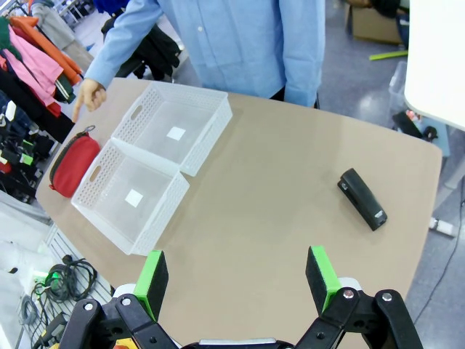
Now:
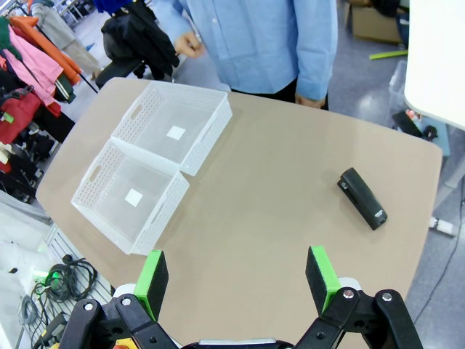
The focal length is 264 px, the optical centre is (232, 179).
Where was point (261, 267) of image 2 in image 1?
[261, 267]
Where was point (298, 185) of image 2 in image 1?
[298, 186]
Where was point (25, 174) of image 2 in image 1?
[25, 175]
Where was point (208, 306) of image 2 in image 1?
[208, 307]
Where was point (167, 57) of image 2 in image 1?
[167, 58]
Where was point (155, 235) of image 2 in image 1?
[155, 235]
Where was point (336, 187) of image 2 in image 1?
[335, 187]
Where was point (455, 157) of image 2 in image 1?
[455, 158]
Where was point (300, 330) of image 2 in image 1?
[300, 330]
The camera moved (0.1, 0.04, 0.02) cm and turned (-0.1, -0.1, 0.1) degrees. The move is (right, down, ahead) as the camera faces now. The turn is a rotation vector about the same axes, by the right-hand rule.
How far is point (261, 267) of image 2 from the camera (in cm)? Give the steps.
In image 1: (261, 267)
Lens distortion: small
With the camera's turn undone = (261, 267) rotated by (0.1, 0.1, -0.1) degrees = (262, 266)
Disparity in x = 262 - 261 = 1 px, too small to triangulate
Estimated depth ≈ 47.6 cm
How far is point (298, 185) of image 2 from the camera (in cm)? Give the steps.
In image 1: (298, 186)
Lens distortion: small
With the camera's turn undone = (298, 186) rotated by (0.1, 0.1, -0.1) degrees = (298, 185)
Disparity in x = 298 - 298 = 0 px, too small to triangulate
Estimated depth ≈ 52.3 cm
